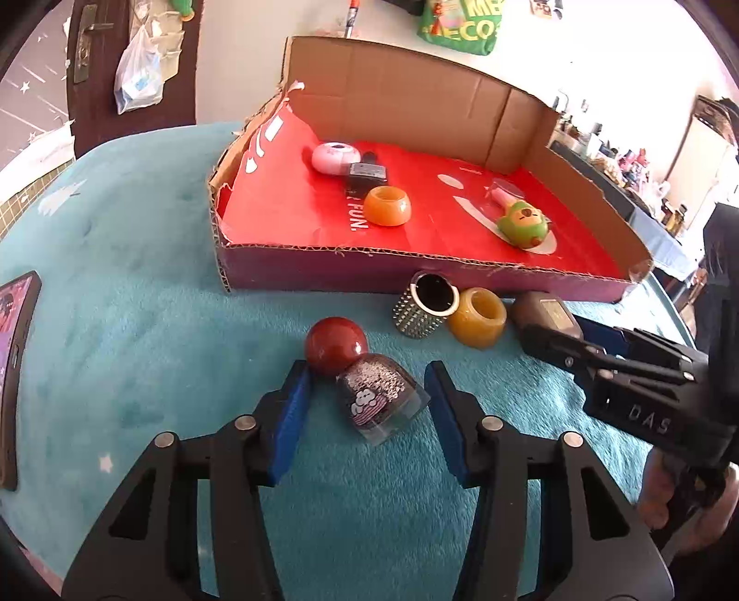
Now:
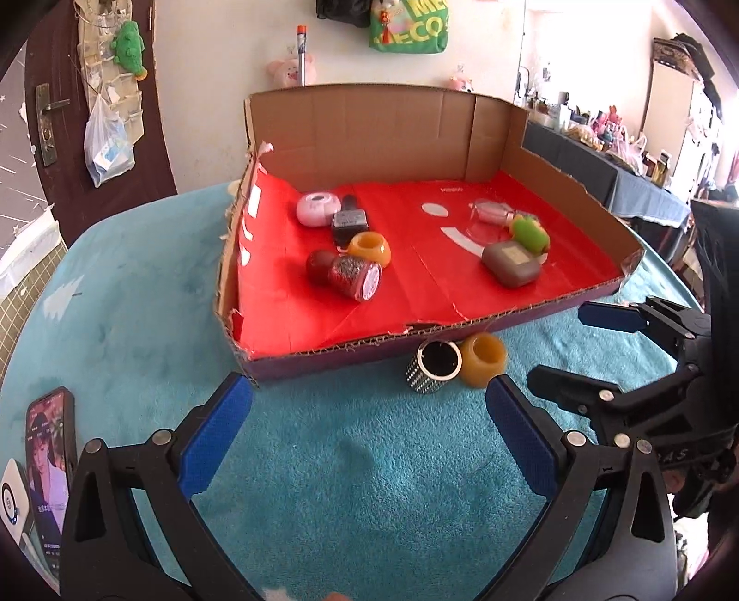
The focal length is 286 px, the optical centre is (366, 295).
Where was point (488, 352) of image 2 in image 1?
[486, 309]
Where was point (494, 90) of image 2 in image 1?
hidden
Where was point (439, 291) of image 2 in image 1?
[442, 244]
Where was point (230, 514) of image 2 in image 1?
[157, 425]
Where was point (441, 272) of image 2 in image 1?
[447, 231]
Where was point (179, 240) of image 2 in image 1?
[190, 158]
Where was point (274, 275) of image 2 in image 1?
[275, 190]
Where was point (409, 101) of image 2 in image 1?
[446, 76]
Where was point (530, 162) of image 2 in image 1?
[553, 163]
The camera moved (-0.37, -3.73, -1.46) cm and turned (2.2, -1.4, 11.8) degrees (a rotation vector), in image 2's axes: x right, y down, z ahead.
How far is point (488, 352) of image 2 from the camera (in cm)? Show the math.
Match in image 1: (486, 309)
Lens distortion: too large to triangulate
Depth by eye ≈ 17.1 cm
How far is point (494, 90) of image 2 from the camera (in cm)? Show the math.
Match in image 1: hidden, so can't triangulate
Depth by eye ≈ 105.4 cm
